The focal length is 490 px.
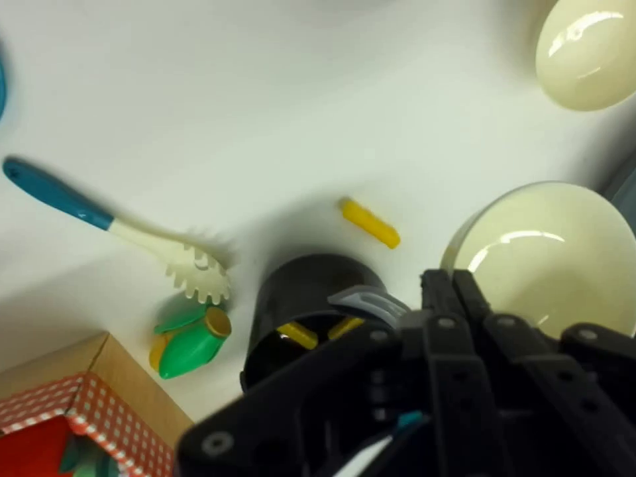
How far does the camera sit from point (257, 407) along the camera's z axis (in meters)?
0.10

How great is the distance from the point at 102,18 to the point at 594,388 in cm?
30.8

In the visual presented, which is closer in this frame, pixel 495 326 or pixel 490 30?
pixel 495 326

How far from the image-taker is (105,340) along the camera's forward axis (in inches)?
16.07

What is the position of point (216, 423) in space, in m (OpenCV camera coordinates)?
(-0.019, 0.035, 0.093)

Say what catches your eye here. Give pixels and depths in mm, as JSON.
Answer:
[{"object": "table", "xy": [300, 120], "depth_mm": 327}, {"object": "black pot", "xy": [291, 292], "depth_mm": 332}, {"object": "pasta server", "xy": [142, 239], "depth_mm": 365}, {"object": "cream bowl", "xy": [552, 251], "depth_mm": 175}]

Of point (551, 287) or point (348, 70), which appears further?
point (348, 70)

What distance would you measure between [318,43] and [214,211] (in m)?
0.14

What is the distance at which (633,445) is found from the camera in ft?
0.24

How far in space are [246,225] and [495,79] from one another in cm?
20.5

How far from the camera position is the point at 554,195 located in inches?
6.54

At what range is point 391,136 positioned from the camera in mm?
336

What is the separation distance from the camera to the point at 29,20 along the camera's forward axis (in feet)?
0.95

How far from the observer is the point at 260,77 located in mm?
310

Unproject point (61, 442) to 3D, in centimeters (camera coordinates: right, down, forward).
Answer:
(-18.7, 15.0, 37.2)

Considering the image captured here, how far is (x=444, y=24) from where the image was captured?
0.30m

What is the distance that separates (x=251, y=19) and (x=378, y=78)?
0.280 ft
